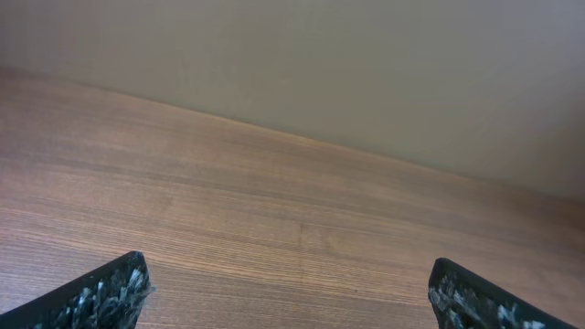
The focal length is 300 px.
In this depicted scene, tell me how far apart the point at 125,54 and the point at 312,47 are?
0.348m

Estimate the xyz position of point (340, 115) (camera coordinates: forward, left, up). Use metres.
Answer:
(0.632, -0.101, 0.106)

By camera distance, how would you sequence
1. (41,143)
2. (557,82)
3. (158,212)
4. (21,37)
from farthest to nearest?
1. (557,82)
2. (21,37)
3. (41,143)
4. (158,212)

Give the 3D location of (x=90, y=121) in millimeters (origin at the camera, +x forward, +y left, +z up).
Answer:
(461, 319, 69)

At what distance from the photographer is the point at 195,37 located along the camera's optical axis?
538mm

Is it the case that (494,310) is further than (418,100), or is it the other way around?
(418,100)

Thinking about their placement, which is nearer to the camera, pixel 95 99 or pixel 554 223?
pixel 95 99

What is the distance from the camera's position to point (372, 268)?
357 millimetres

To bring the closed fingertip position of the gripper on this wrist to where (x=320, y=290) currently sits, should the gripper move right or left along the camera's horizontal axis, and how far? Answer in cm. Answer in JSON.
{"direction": "right", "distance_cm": 2.9}

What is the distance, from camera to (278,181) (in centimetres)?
46.2

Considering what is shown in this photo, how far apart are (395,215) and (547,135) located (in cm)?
49.7

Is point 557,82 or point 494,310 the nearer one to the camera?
point 494,310

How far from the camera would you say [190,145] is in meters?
0.481

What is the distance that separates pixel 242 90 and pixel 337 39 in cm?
20.7

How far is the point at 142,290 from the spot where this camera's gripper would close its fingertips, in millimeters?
47

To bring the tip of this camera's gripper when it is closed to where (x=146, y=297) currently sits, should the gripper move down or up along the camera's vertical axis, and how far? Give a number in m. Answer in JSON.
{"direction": "down", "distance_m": 0.079}

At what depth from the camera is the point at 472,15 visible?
539mm

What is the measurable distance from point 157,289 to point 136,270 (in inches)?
7.96

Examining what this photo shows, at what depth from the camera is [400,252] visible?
0.398m

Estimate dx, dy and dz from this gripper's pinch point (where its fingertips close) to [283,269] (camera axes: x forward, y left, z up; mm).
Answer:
(223, 9, -78)

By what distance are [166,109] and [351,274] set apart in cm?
45.3

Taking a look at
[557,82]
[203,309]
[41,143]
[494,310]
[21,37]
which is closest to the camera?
[494,310]

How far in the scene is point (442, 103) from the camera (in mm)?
628

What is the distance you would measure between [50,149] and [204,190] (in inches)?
7.98

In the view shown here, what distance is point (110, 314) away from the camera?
0.258ft

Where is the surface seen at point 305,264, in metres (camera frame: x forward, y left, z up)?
(0.333, -0.014, -0.112)

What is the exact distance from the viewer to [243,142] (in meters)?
0.541
